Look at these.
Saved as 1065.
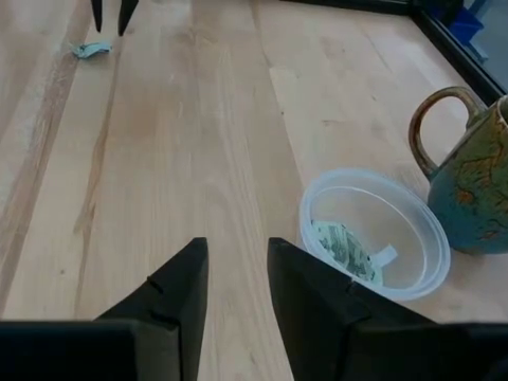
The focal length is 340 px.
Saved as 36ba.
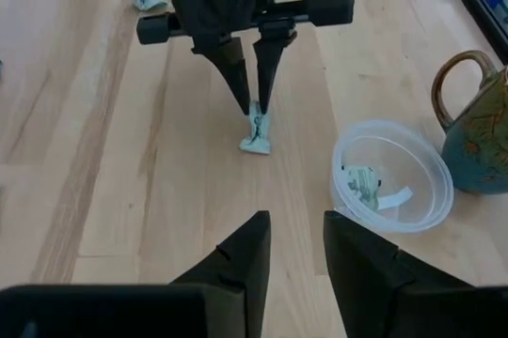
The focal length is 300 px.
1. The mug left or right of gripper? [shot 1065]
right
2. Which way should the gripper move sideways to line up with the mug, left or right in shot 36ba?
right
